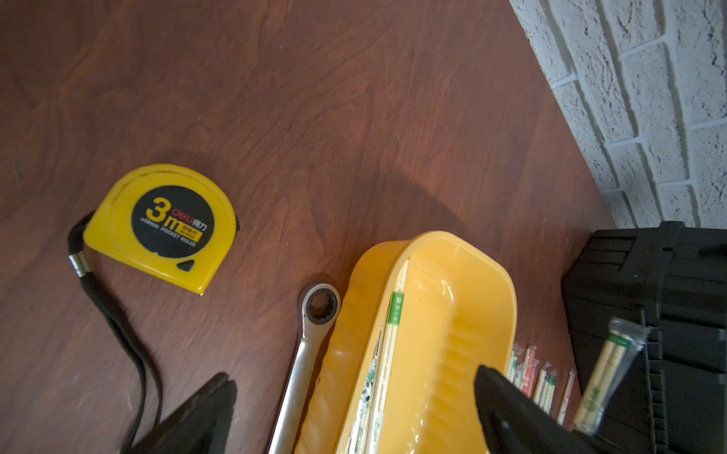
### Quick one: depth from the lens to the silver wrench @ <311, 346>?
Roughly 0.191 m.

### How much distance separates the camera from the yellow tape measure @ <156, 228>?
Roughly 0.125 m.

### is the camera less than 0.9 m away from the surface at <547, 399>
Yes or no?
Yes.

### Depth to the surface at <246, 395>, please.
Roughly 0.175 m.

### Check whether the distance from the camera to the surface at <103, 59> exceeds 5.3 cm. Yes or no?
Yes.

